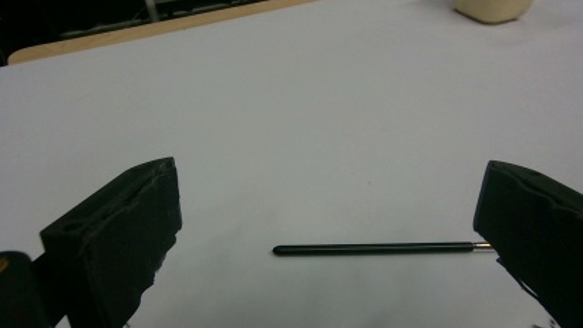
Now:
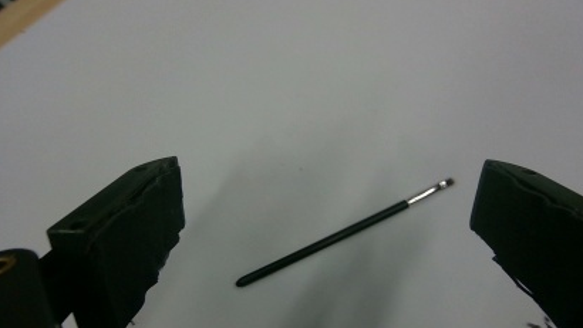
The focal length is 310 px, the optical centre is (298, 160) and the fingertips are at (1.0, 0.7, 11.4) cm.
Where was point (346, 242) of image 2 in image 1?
[400, 257]
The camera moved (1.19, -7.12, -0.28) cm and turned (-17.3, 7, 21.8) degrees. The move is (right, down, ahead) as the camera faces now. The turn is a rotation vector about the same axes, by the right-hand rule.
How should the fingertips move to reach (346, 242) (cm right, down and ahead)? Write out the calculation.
Same point in image 1: (400, 257)
Lens distortion: small
Corrected for the turn = (400, 257) rotated by (17.3, -7, -21.8) degrees = (367, 126)
Shift in y = 126 - 242 = -116 px
Pixels from centre = 126 - 160 = -34 px
Depth = (focal length * move down - pixels from centre * move ahead) / shift = (310 * (-7.12) - (-34) * (-0.28)) / (-116) = (-2207.2 - 9.52) / (-116) = -2216.72 / (-116) = 19.1 cm
Right of the camera = (x - centre x) * depth / focal length = (346 - 298) * 19.1 / 310 = 3.0 cm
Down from the camera = (y - centre y) * depth / focal length = (242 - 160) * 19.1 / 310 = 5.1 cm
Offset = (right, down, depth) - fingertips = (3.0, 5.1, 19.1) - (1.0, 0.7, 11.4) = (2.0, 4.4, 7.7) cm
Between the fingers? no
